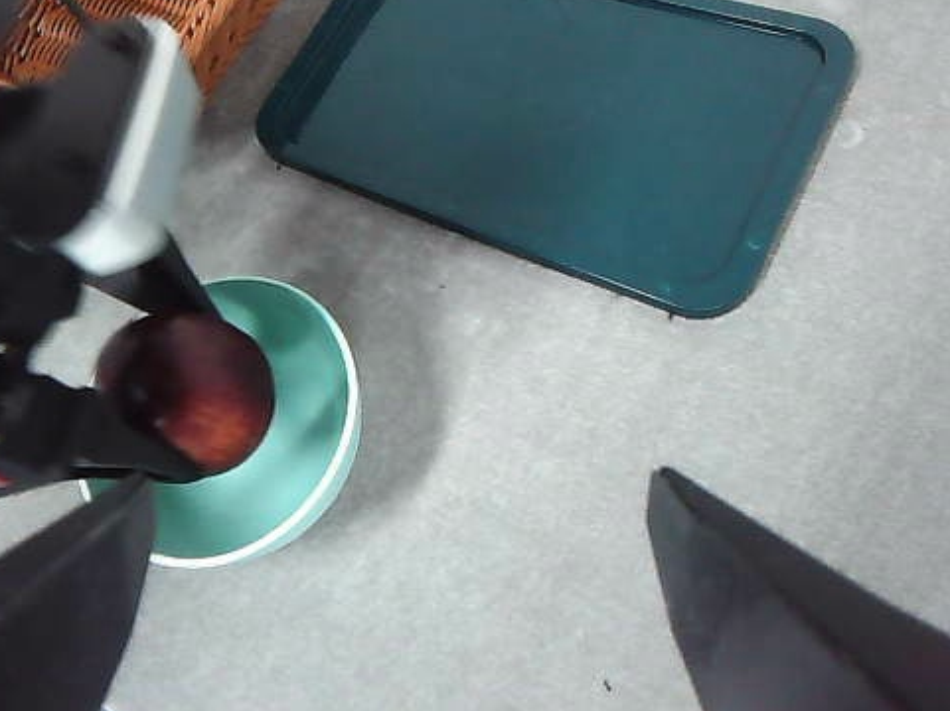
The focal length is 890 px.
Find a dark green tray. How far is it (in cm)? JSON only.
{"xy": [619, 131], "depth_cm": 42.6}
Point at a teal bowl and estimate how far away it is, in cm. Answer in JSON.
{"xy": [241, 514], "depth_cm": 36.1}
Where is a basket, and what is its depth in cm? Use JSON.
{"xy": [216, 6], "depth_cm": 44.8}
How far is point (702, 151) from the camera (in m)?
0.410
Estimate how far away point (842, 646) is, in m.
0.078
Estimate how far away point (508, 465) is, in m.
0.373
